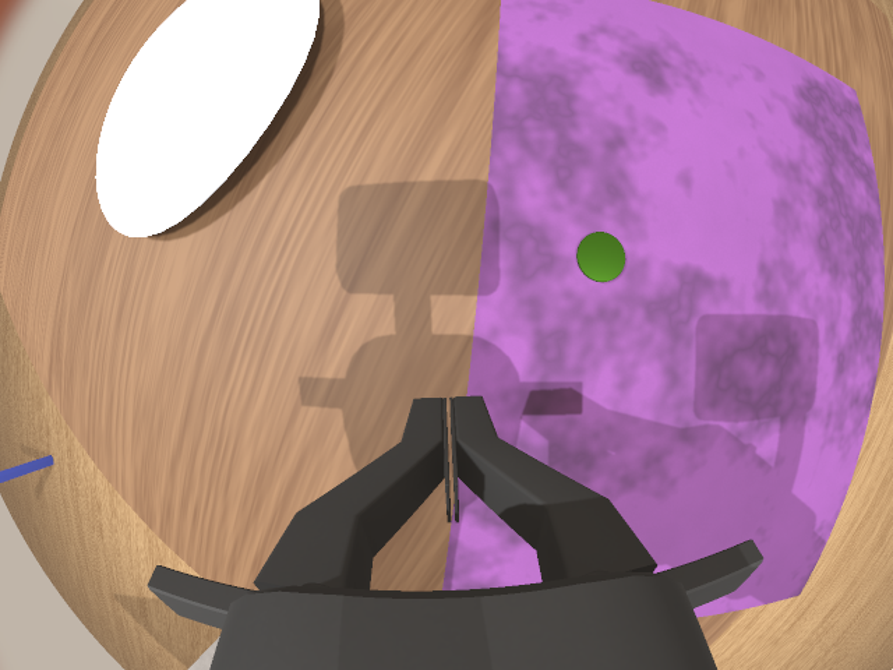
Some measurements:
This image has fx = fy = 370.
Looking at the coin and the plate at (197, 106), the one closer to the robot's fingers is the coin.
As far as I can tell, the spot at (614, 437) is 6 inches from the camera.
In the end effector's own frame, reaching the spot at (854, 226) takes a move of 9 inches to the right, 3 inches up and 1 inch forward.
Pointing the fingers straight at the spot at (614, 437) calls for a shift of 3 inches to the right and 1 inch down.
To center on the spot at (381, 437), the arm must translate left.
To be aimed dead at the spot at (381, 437), I should move in my camera view down.
